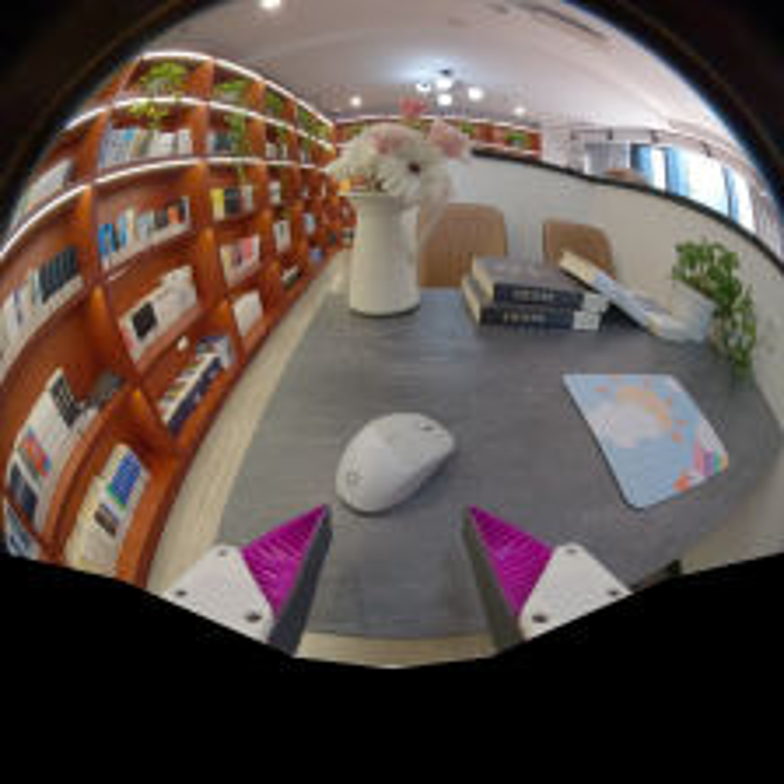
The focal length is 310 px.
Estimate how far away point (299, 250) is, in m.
2.830
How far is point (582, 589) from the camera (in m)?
0.066
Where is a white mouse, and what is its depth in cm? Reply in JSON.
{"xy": [393, 456], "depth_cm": 22.4}
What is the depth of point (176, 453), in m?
1.110
